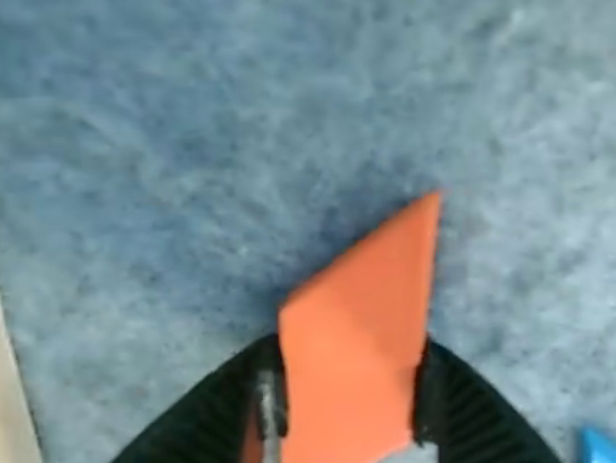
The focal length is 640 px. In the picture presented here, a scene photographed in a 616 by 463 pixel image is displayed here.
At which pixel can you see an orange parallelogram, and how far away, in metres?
(373, 285), 0.106 metres

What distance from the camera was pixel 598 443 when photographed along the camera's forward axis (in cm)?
12.0

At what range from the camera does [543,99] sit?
0.097 m

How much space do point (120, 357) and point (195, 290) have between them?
0.073 ft

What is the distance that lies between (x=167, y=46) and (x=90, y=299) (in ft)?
0.163

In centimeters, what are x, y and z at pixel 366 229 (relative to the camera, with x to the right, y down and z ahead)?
(1.0, 0.0, 10.9)

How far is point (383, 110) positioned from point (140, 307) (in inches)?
2.28

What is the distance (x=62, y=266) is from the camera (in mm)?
120

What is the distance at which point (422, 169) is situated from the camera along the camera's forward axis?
104 millimetres

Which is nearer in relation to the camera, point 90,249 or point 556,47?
point 556,47

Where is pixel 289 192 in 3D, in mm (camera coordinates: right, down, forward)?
(-3, -7, 108)

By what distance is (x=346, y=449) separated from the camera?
4.64 inches

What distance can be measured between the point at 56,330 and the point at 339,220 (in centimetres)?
5.9

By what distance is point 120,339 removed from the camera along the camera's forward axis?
0.126 metres

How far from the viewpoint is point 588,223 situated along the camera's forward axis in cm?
10.4

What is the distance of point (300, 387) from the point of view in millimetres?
113

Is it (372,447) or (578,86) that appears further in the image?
(372,447)
